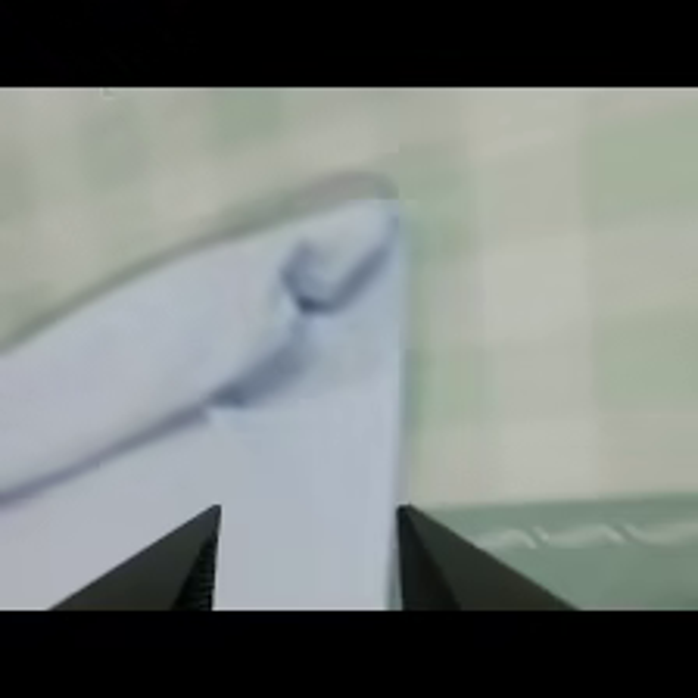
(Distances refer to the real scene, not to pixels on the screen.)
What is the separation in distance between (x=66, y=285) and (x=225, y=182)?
0.398ft

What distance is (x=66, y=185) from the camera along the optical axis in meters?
0.386

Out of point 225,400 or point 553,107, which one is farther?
point 225,400

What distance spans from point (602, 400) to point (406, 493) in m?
0.101

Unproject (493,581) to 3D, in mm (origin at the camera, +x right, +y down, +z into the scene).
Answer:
(39, 39, 144)

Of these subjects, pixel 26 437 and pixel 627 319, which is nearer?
pixel 627 319

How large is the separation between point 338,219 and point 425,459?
0.119m

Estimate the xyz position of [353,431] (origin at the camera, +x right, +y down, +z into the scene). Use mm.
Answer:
(25, 22, 350)

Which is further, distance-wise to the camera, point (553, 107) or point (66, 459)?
point (66, 459)

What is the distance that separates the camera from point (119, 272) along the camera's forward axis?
386mm

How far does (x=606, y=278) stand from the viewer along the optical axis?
0.282 meters

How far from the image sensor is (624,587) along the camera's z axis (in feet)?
1.026

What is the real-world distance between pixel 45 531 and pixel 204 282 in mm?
217

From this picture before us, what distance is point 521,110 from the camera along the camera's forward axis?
0.279 metres

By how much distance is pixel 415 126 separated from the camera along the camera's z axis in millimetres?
298

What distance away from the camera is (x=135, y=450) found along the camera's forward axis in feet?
1.367

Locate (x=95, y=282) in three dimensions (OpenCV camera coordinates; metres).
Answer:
(-0.115, -0.059, 0.395)

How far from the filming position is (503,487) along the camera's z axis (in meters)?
0.324

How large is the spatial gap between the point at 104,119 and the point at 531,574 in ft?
1.004

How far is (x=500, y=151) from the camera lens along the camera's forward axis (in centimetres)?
28.6

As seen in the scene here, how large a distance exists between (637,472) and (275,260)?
186mm
